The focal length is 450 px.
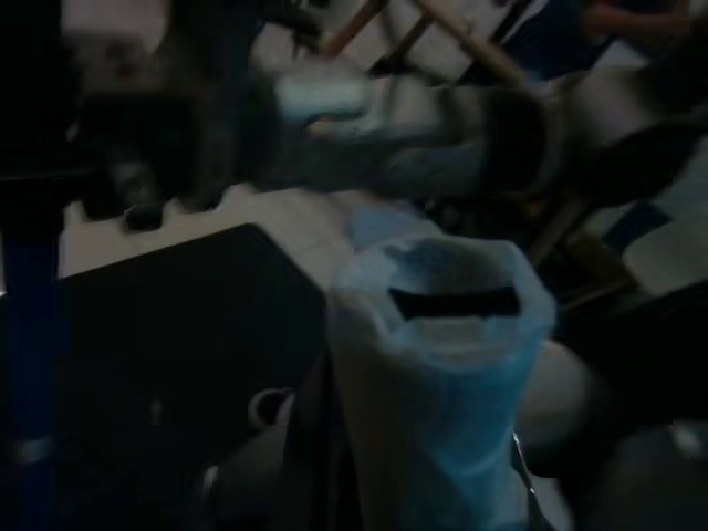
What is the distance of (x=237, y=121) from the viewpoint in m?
0.209

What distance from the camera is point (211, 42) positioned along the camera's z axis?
0.667 ft

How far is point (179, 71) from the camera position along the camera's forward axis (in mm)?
207

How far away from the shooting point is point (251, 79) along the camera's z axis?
8.17 inches

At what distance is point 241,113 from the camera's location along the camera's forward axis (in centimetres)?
20.8

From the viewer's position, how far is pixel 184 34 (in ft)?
0.675

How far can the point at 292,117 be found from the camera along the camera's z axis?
208 mm

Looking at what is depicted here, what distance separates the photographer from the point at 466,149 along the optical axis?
0.229 m

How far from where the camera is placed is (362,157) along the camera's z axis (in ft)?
0.727

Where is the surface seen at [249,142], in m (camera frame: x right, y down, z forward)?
(-0.051, -0.060, 0.214)
